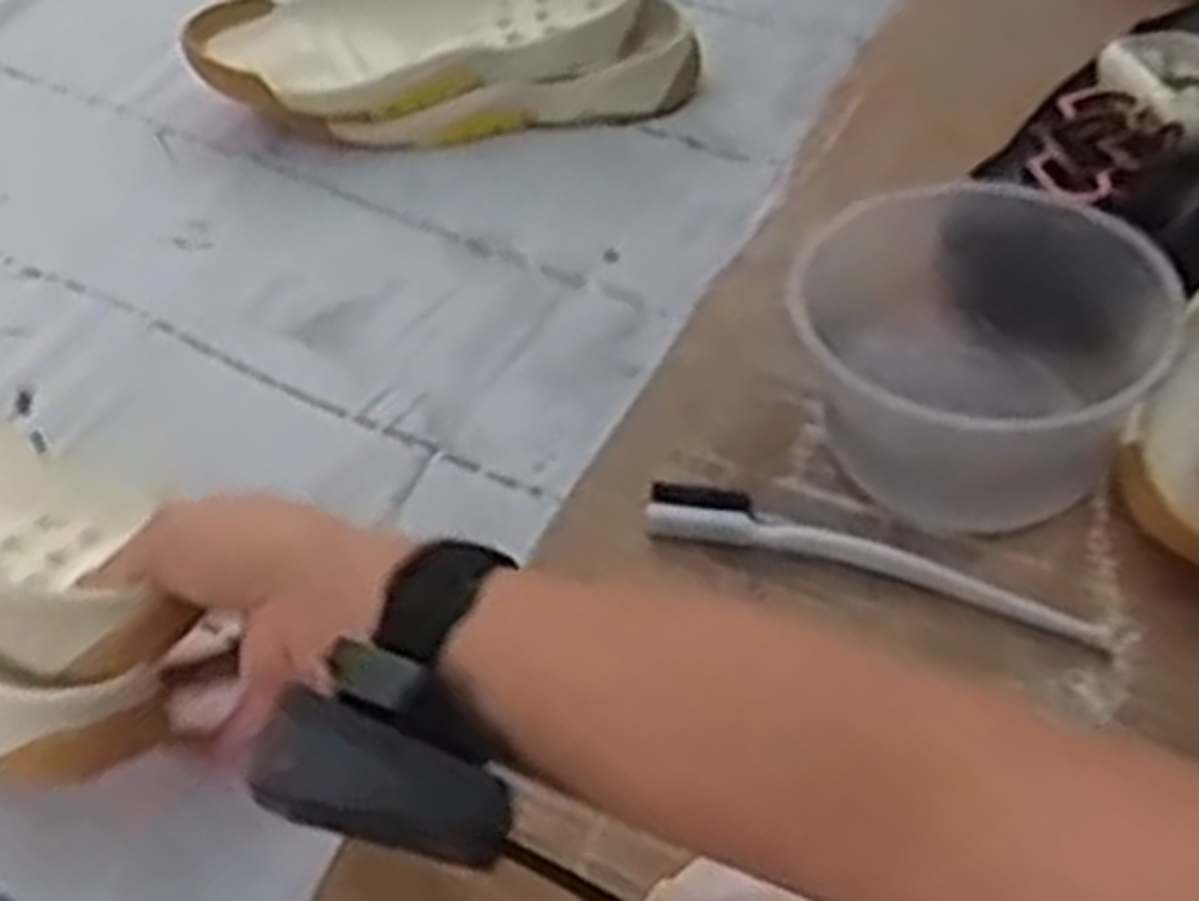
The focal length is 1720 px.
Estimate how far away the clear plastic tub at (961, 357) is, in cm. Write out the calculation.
Edge pixels: (786, 304), (1186, 304)
True size across the line of sight ≈ 15.0 cm
Apparent size = 1186 - 786 = 400 px
Depth = focal length × true size / apparent size = 1720 × 15.0 / 400 = 64.5 cm
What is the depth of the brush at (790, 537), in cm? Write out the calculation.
Edge pixels: (646, 505), (1111, 630)
True size across the line of sight ≈ 17.6 cm
Apparent size = √((1111 - 646)² + (630 - 505)²) = 482 px
Depth = focal length × true size / apparent size = 1720 × 17.6 / 482 = 62.8 cm
